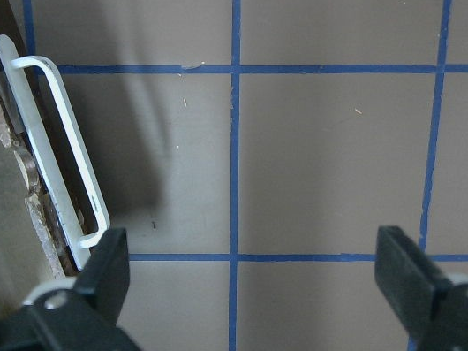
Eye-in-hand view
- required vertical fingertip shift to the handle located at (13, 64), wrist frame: 6.0 cm up
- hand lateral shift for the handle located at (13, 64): 17.8 cm to the left
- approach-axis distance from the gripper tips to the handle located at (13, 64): 17.5 cm
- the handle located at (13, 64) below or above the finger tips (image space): above
